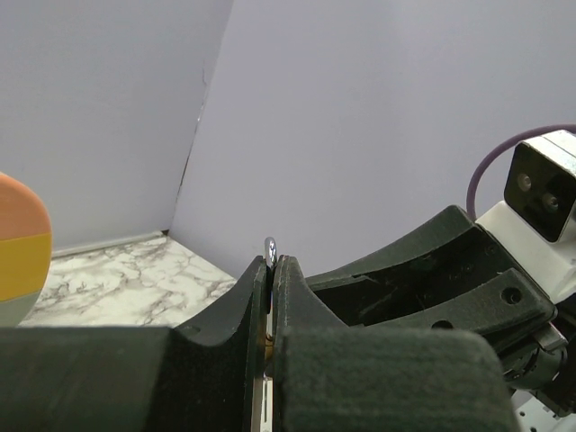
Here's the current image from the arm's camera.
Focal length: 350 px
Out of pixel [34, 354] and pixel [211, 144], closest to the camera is pixel [34, 354].
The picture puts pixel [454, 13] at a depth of 619 millimeters.
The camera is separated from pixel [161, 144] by 812 millimeters.
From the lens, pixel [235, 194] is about 867 millimeters away.
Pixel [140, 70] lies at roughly 681 millimeters from the camera.
